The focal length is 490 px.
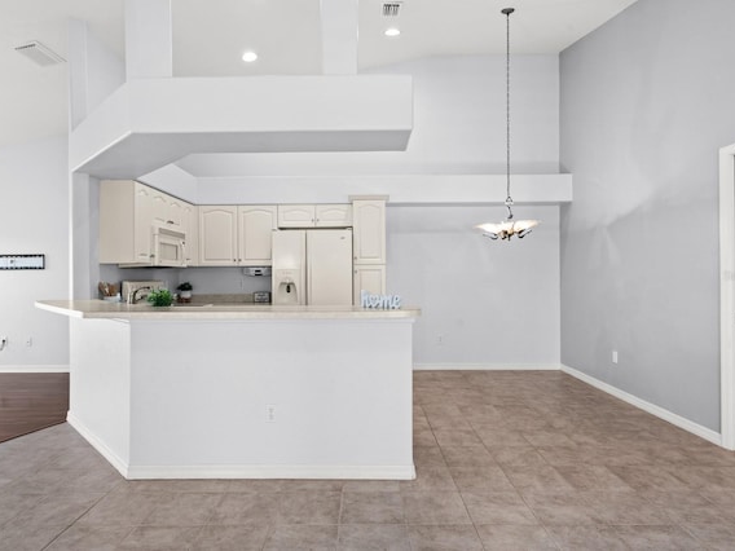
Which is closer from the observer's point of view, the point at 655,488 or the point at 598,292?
the point at 655,488

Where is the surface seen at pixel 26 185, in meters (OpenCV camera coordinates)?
(-4.33, -1.14, 6.12)

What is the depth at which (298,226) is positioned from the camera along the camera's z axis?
241 inches

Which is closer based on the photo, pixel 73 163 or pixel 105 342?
pixel 105 342

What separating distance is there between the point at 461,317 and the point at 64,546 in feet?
16.9

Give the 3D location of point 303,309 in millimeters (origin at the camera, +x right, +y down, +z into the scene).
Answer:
(-427, 229, 3243)

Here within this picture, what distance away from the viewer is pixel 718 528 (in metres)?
2.46

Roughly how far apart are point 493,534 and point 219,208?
16.4 ft

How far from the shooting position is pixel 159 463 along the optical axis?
10.0ft

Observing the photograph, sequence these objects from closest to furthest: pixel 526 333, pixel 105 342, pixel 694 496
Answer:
1. pixel 694 496
2. pixel 105 342
3. pixel 526 333

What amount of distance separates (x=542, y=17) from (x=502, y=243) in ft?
8.88

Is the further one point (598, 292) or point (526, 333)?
point (526, 333)

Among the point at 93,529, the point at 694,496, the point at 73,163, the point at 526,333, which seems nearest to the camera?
the point at 93,529

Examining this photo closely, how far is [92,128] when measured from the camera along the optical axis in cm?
365

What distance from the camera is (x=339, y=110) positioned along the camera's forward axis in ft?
9.92

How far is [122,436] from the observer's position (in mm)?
3162

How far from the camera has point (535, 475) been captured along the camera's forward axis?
3.09 meters

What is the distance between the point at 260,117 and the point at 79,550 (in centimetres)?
248

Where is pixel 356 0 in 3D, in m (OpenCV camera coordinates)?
(-0.07, -1.75, 3.11)

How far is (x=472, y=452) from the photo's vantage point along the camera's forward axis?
11.5 feet

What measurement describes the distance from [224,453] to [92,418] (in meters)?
1.33

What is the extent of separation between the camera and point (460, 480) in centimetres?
300

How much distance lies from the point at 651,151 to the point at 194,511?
186 inches
